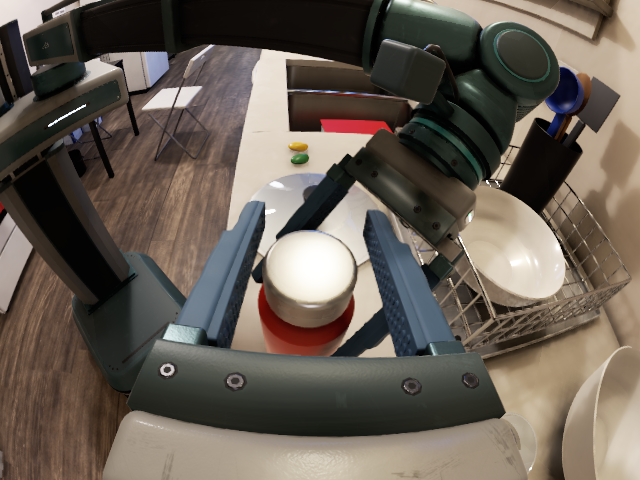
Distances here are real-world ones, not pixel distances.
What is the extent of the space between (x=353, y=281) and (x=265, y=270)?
5.0cm

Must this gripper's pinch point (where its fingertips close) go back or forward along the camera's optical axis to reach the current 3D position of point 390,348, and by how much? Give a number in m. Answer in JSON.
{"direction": "forward", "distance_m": 0.155}

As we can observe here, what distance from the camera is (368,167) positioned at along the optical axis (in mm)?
185

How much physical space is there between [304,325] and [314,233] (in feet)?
0.185

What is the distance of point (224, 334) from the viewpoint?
3.24 inches

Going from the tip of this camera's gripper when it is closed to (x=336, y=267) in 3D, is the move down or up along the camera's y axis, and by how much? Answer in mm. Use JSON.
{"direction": "down", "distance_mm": 28}

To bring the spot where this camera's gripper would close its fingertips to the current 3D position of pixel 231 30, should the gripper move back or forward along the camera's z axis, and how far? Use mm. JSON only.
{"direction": "forward", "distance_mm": 32}

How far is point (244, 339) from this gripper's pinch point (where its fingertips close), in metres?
0.210

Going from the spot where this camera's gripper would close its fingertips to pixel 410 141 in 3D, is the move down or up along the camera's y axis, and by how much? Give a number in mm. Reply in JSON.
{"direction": "up", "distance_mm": 47}

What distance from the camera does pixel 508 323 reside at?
13.73 inches

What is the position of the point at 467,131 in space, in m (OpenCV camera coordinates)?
(0.083, -0.061, 0.145)

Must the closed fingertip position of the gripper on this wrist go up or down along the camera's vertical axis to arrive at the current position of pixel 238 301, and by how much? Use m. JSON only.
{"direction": "down", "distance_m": 0.035}

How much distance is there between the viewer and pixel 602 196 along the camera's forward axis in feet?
1.252

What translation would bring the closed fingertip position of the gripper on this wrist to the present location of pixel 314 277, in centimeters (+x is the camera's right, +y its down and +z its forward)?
(0.0, 3.3, -0.6)

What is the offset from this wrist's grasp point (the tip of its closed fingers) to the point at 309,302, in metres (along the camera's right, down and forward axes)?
(-0.003, 0.045, -0.017)

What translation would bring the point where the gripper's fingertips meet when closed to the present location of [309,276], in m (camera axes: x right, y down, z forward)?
(-0.003, 0.033, -0.006)

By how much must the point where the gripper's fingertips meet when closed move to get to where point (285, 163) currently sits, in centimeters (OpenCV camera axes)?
(-6.1, -12.9, 36.3)

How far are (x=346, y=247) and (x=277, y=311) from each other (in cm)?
5.6

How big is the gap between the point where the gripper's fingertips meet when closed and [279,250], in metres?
0.028

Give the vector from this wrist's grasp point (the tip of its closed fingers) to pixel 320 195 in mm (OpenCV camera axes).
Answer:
(3, -20, 43)
